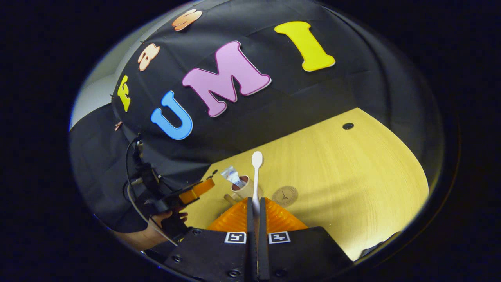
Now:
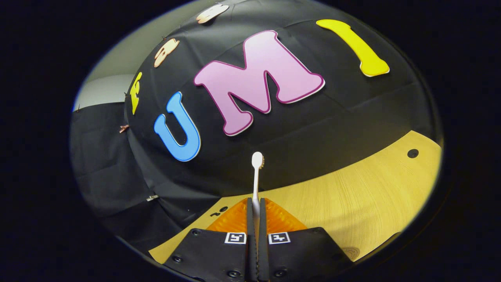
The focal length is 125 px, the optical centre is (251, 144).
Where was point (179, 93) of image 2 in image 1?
[171, 92]
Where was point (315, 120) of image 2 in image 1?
[266, 103]
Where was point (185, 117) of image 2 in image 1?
[179, 108]
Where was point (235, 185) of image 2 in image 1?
[220, 151]
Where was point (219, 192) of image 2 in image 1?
[209, 159]
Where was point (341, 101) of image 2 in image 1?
[284, 90]
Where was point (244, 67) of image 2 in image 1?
[217, 73]
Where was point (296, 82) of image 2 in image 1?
[252, 81]
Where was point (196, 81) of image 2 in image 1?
[184, 83]
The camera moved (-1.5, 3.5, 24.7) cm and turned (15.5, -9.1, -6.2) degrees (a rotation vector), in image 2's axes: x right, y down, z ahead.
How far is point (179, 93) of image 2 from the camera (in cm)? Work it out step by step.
In image 1: (171, 92)
Lens distortion: too large to triangulate
Estimated depth ~ 43.1 cm
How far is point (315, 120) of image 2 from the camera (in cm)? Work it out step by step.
In image 1: (266, 103)
Lens distortion: too large to triangulate
Estimated depth ~ 33.9 cm
